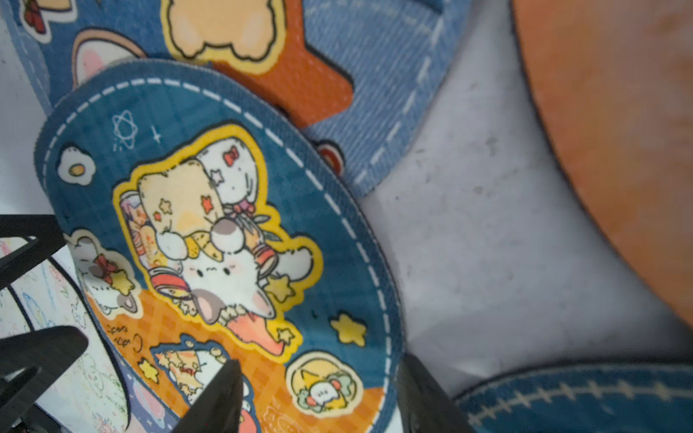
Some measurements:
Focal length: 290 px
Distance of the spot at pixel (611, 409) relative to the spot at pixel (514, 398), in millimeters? From the spot at pixel (514, 398) to the spot at pixel (611, 409) it is 20 mm.
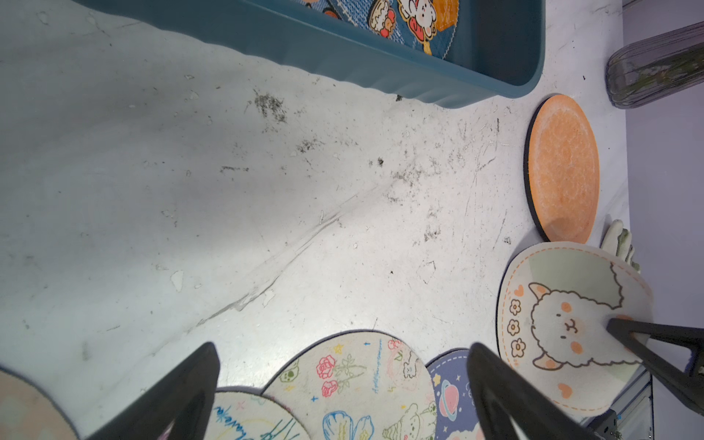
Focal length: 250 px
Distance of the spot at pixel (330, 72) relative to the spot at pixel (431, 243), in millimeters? From the spot at pixel (431, 243) to the spot at pixel (330, 72) it is 168 mm.
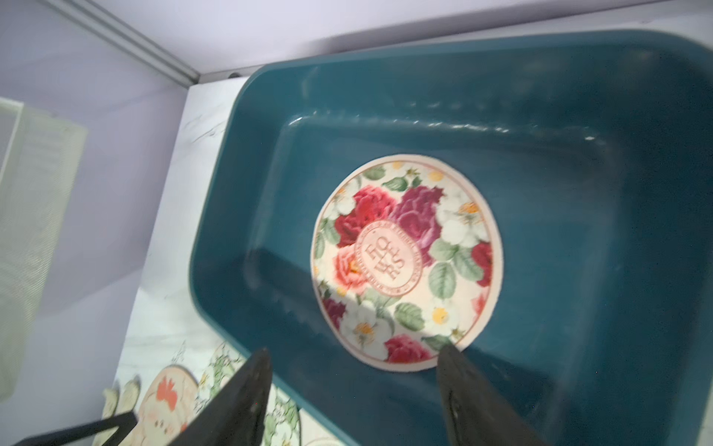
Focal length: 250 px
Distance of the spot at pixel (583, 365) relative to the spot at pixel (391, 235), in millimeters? From the spot at pixel (391, 235) to the spot at pixel (583, 365) it is 148 mm.
